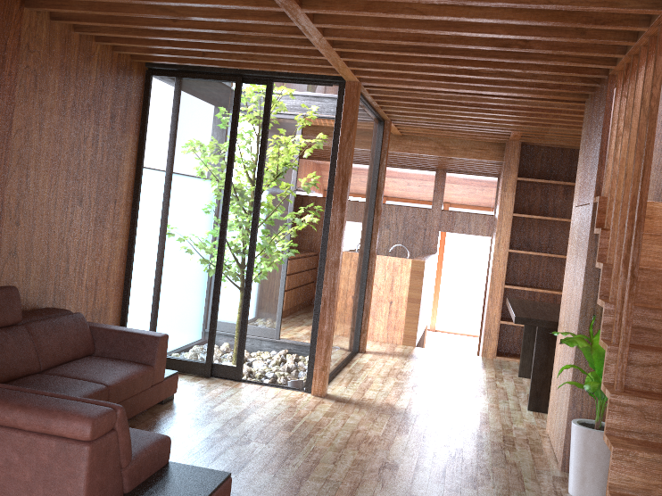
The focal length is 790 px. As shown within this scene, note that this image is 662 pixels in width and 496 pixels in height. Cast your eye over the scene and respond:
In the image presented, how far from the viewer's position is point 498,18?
3606mm

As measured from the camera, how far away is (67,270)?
5.17 meters

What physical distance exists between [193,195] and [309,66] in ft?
4.37

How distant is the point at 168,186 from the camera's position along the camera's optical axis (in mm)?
5984

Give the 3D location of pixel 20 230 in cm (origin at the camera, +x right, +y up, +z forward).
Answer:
(-182, 10, 457)

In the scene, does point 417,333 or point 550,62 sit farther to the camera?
point 417,333

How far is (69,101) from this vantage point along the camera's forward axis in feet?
16.2

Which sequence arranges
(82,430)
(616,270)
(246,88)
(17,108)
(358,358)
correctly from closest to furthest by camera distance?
(82,430) < (616,270) < (17,108) < (246,88) < (358,358)

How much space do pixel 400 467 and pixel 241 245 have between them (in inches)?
89.0

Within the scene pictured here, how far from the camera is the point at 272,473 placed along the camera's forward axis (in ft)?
13.1

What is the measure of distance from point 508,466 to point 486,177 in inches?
266

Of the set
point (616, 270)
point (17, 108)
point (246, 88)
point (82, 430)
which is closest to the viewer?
point (82, 430)

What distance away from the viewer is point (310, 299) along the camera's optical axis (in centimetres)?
1101

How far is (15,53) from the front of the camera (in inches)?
170

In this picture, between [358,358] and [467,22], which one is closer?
[467,22]

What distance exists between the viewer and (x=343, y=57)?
4867mm

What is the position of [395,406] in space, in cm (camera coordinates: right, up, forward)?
(47, -114, 576)

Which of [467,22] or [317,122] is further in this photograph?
[317,122]

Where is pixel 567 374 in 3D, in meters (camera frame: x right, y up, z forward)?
(1.42, -0.76, 4.81)

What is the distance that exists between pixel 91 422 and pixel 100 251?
3.10 m

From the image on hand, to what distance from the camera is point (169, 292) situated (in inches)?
236

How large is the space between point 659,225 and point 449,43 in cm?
150

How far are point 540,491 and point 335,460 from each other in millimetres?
1093
